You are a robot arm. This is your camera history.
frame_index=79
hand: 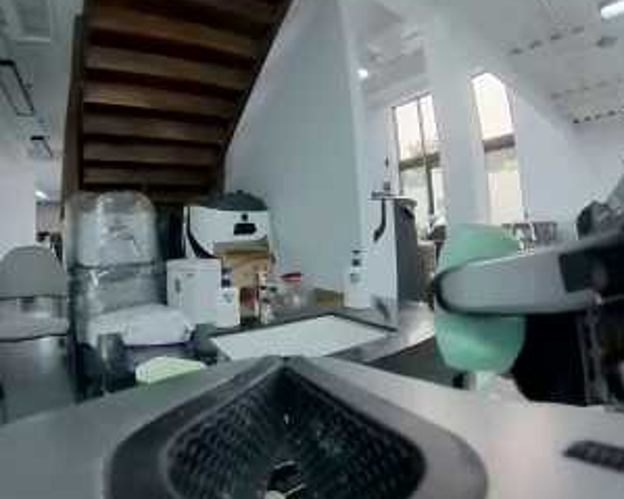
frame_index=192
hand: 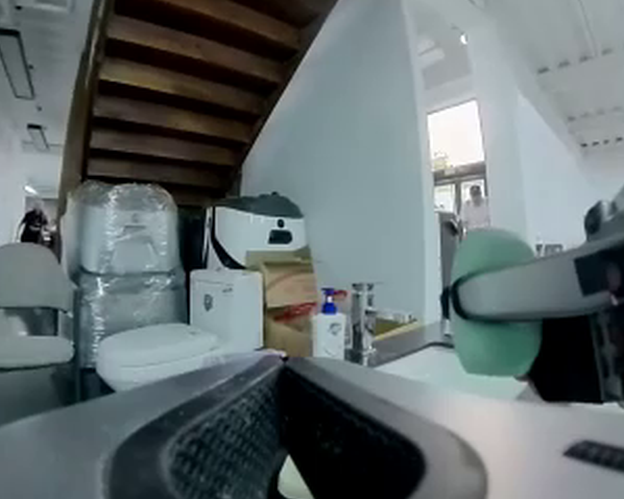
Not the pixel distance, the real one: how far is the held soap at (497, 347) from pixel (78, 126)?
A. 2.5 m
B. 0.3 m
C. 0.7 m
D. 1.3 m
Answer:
A. 2.5 m
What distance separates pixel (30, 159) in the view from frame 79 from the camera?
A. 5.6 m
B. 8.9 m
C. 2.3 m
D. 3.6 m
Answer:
D. 3.6 m
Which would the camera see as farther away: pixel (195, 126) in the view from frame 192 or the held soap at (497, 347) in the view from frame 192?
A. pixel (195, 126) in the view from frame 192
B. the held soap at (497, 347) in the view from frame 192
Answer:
A. pixel (195, 126) in the view from frame 192
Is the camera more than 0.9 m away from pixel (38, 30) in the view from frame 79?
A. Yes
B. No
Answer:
A. Yes
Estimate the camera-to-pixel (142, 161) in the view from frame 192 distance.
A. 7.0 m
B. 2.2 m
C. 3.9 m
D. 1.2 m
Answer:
B. 2.2 m
